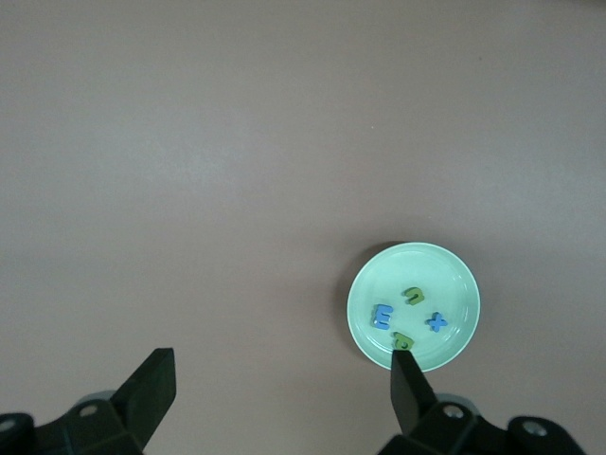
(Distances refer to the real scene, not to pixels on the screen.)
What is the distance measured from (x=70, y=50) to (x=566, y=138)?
75.1cm

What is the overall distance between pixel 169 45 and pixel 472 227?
1.736ft

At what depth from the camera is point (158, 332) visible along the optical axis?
0.568 meters

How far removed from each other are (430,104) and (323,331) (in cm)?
38.1

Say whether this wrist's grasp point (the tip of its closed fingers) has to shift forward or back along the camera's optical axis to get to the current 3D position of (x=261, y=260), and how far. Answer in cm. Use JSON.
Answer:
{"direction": "forward", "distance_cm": 39.7}

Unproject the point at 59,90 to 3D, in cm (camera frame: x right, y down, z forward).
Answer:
(-36.1, -20.6, 53.2)

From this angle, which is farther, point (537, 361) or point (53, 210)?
point (537, 361)

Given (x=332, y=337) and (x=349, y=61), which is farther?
(x=332, y=337)

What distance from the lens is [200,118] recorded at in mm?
541

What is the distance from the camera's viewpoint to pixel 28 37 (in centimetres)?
52.5

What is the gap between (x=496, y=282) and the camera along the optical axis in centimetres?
57.3

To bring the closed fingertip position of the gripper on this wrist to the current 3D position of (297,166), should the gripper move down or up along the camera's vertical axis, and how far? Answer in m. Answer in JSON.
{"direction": "up", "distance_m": 0.160}

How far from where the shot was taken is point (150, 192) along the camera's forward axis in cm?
54.9

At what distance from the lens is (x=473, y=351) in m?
0.581

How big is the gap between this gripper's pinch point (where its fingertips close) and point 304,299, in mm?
406

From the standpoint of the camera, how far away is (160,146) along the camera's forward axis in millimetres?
543

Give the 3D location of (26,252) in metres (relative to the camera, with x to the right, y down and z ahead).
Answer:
(-0.425, 0.032, 0.551)

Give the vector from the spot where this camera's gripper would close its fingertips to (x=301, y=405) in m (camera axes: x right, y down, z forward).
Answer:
(0.003, 0.214, 0.418)

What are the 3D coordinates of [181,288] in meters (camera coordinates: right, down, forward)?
(-0.191, 0.088, 0.563)

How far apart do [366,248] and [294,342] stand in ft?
0.605

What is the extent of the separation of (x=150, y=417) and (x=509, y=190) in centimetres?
58.4

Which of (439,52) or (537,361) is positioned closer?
(439,52)

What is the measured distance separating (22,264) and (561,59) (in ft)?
2.862

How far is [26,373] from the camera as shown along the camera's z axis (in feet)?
1.862

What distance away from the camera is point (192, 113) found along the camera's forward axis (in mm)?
540
